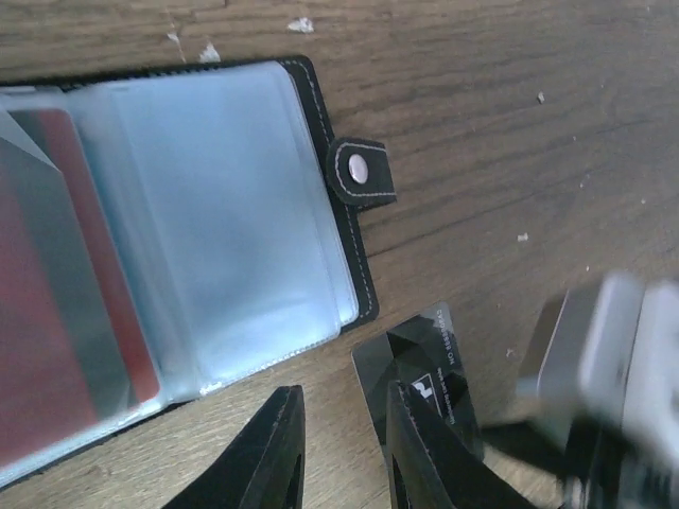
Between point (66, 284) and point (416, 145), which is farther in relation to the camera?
point (416, 145)

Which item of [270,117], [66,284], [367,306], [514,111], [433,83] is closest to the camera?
[66,284]

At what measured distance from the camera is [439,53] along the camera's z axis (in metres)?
0.19

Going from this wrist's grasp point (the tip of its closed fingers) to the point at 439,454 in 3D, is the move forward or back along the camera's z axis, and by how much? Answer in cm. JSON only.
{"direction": "back", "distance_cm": 3.3}

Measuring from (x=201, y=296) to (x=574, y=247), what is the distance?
212 millimetres

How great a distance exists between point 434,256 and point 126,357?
0.421 feet

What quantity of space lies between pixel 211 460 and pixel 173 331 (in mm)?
51

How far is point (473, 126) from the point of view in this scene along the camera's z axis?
0.20 meters

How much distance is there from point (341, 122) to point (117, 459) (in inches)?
5.51

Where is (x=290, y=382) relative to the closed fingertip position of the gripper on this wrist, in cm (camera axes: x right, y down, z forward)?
(-2.1, 1.2, 6.0)

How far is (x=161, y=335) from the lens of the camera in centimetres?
12.3

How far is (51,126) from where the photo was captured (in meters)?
0.11

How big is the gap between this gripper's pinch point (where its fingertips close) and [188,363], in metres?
0.06

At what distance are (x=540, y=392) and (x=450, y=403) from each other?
9.8cm

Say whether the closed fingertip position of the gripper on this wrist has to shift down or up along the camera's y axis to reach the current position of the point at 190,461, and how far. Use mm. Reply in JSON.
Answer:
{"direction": "down", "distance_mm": 33}

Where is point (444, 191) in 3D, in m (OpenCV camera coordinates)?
(0.046, -0.031, 0.191)

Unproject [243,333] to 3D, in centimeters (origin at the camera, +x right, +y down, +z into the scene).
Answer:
(-3.2, 2.4, 13.4)

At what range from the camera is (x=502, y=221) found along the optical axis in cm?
21.0

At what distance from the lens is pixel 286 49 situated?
0.501 feet

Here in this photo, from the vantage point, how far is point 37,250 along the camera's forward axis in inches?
4.19

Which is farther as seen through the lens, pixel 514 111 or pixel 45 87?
pixel 514 111

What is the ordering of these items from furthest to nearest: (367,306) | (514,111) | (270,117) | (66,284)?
(514,111) → (367,306) → (270,117) → (66,284)

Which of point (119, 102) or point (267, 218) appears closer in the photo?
point (119, 102)

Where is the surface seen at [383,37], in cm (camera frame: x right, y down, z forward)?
(1.7, -9.3, 17.4)

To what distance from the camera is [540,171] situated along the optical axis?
0.23m

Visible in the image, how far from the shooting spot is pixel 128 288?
11.8 cm

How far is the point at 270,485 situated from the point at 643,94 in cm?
33.6
